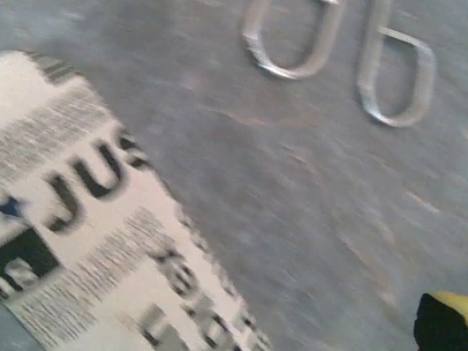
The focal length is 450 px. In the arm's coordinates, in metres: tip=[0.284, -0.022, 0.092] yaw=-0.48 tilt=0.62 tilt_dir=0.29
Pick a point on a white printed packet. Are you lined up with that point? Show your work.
White printed packet: at (13, 156)
Spot straight below the gripper: (126, 261)
Error right in the image: about -0.031 m
Error up in the image: about 0.032 m
Image right, in the arm's axes = (cos(yaw), sin(yaw)) = (cos(-0.48), sin(-0.48)) = (0.887, -0.462)
Image up, in the arm's axes = (-sin(yaw), cos(yaw)) = (0.462, 0.887)
Move = error right * image right + error up * image up = -0.031 * (0.887, -0.462) + 0.032 * (0.462, 0.887) = (-0.013, 0.043) m
Target = tip + move = (0.284, -0.022) + (-0.013, 0.043) = (0.271, 0.021) m
Distance to move = sqrt((-0.013)^2 + 0.043^2) = 0.045 m
Lined up (within 0.02 m)? 0.045 >= 0.02, so no
